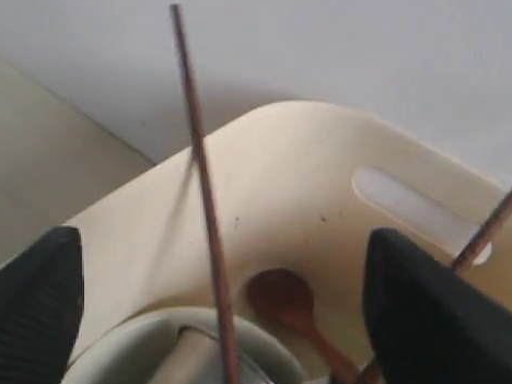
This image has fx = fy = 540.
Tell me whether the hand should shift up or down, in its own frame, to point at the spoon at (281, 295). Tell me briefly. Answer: Go down.
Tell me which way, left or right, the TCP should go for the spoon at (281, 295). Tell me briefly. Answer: The spoon at (281, 295)? right.
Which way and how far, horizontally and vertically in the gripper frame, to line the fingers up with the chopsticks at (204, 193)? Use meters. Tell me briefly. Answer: Go 0.007 m left and 0.063 m down.
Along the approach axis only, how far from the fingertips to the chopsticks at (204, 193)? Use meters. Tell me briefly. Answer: It's 0.148 m.
